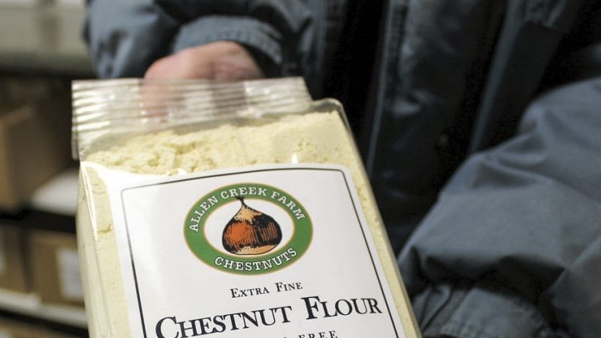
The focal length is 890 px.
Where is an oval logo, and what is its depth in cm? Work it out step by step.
Position in the image: (248, 228)
Endpoints: (184, 228), (312, 230)
Size in pixels = sqrt((312 - 184)^2 + (230 - 228)^2) = 128 px
True size: about 5.5 cm
Distance = focal length * true size / size in pixels = 890 * 5.5 / 128 = 38.2 cm
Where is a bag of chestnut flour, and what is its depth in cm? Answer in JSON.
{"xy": [248, 322], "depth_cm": 36.2}
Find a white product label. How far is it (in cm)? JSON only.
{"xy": [264, 329], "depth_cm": 36.2}
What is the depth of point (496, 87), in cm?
49.3
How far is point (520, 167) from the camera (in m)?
0.444
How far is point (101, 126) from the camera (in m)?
0.412
